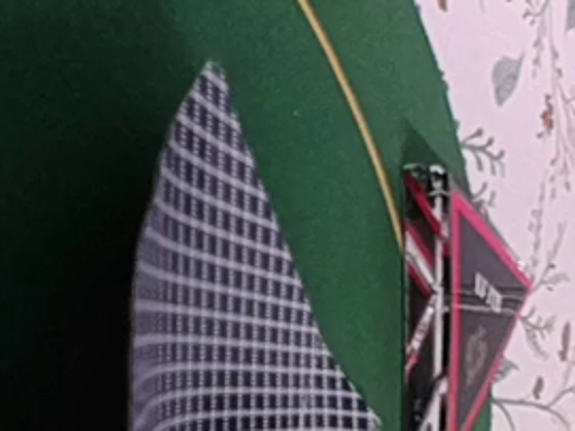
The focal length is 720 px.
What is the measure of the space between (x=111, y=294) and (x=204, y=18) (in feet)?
0.14

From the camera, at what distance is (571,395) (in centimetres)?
28.0

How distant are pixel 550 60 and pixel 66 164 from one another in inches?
8.00

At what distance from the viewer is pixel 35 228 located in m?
0.08

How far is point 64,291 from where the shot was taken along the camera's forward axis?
8.4 cm

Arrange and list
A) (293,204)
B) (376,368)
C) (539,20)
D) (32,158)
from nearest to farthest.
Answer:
(32,158) < (293,204) < (376,368) < (539,20)

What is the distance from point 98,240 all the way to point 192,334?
0.02 m

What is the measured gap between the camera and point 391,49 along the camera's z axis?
5.71 inches

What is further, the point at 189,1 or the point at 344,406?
the point at 344,406

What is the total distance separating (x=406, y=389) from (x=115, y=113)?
0.09m

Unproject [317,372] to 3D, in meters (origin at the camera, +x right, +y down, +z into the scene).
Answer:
(0.005, 0.026, 0.118)

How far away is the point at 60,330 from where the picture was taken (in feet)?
0.27

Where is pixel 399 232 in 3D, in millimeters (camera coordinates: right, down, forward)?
(23, 3, 148)

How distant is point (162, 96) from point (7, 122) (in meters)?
0.02

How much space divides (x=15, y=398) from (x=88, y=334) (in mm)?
13

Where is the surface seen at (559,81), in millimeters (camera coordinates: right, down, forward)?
(99, -47, 248)

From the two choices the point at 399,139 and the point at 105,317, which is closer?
the point at 105,317

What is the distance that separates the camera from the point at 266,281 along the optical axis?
10.4 cm

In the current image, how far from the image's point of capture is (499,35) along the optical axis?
19.9cm

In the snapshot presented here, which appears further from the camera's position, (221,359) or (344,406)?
(344,406)

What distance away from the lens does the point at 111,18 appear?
0.09 meters

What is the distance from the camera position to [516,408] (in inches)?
8.71

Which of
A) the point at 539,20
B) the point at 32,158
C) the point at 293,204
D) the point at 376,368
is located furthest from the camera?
the point at 539,20
